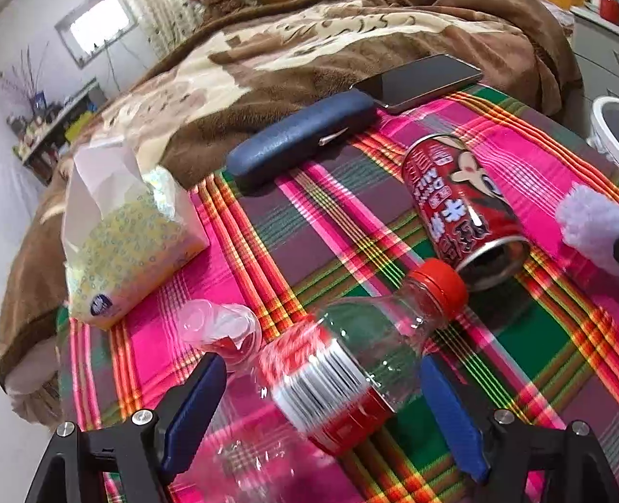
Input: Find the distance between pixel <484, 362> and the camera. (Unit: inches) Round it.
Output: around 5 inches
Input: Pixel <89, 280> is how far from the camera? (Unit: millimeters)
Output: around 193 millimeters
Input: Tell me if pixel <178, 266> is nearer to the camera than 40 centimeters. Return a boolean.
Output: true
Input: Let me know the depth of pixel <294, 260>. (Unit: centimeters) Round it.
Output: around 20 centimeters
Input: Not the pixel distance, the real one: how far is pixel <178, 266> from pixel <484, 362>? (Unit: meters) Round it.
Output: around 0.22 meters
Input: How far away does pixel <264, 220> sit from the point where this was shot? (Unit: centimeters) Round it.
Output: around 23 centimeters
